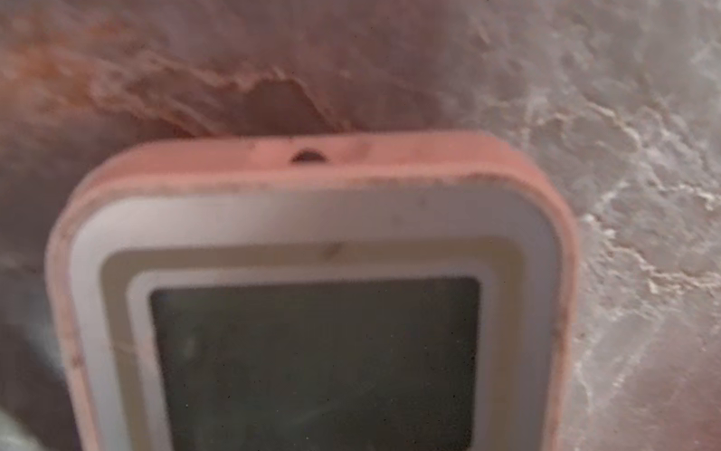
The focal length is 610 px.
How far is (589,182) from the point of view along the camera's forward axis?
0.365 feet

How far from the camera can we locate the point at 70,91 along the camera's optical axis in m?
0.067

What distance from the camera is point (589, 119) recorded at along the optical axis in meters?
0.105

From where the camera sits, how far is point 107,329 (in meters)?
0.062

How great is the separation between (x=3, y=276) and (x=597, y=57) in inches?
3.60

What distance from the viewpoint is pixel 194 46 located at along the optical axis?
0.071 meters

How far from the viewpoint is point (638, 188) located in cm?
11.8

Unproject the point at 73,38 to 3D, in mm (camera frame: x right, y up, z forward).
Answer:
(-32, 19, 65)

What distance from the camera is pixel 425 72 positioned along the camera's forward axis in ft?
0.284

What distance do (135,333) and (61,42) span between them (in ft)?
0.101

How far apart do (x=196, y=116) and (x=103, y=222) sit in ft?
0.070

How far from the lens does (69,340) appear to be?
0.203 feet

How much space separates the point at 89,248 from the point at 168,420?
0.020 m

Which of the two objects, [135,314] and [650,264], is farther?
[650,264]

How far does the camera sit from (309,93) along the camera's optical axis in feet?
0.262

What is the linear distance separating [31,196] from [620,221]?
0.101 metres

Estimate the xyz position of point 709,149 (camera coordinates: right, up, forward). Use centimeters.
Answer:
(6.7, 1.4, 12.2)

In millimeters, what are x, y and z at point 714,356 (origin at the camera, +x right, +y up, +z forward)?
(87, -30, 158)

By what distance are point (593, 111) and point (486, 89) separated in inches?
0.93

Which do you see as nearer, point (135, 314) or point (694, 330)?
point (135, 314)
